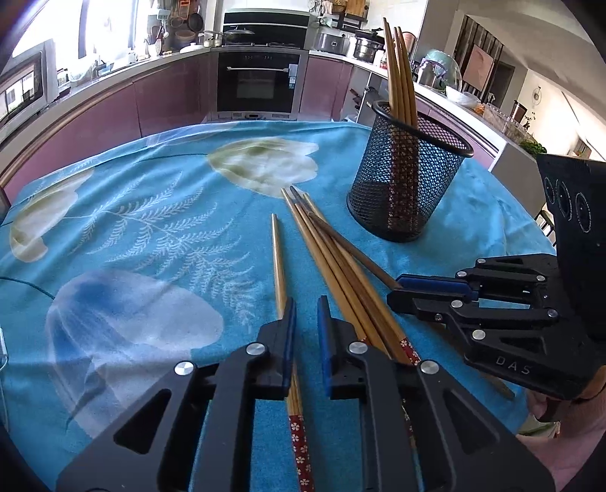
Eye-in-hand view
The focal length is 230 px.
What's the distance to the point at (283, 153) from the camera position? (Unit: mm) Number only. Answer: 260
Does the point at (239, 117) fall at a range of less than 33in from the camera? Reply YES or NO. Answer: NO
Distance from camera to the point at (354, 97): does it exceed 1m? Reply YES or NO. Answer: YES
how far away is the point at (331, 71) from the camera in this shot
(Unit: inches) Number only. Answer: 70.0
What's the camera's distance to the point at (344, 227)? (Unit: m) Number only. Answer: 0.197
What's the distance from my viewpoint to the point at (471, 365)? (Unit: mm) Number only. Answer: 84
